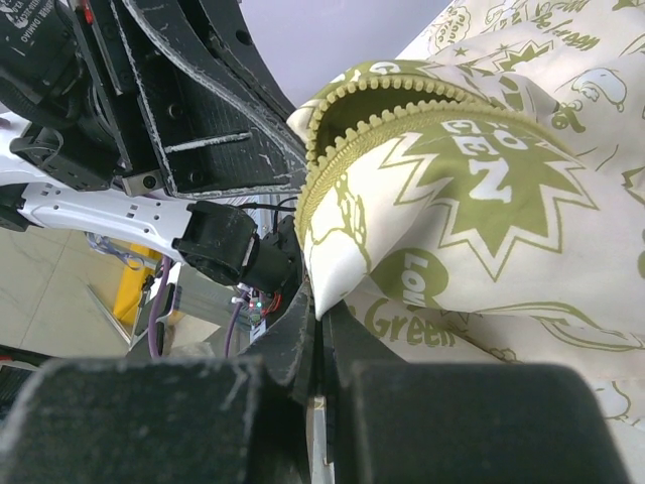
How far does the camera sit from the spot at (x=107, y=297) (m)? 2.295
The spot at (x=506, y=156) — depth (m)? 0.111
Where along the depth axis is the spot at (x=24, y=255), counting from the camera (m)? 2.095
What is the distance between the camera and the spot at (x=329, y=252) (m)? 0.117
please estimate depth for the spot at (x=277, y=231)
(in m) 0.605
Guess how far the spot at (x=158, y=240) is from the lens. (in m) 0.436
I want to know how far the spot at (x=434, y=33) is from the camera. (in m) 0.493
